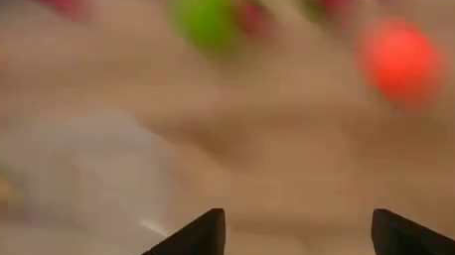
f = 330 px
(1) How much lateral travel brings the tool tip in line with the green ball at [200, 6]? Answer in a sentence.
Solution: The side offset from the fingertips to the green ball at [200, 6] works out to 3 inches left.
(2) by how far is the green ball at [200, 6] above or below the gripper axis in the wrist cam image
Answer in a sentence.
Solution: Aligning the fingers with the green ball at [200, 6], as seen in the wrist camera, takes a vertical move of 4 inches up.
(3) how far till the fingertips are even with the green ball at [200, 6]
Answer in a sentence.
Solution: In the gripper's forward direction, the gap from the tips to the green ball at [200, 6] measures 10 inches.
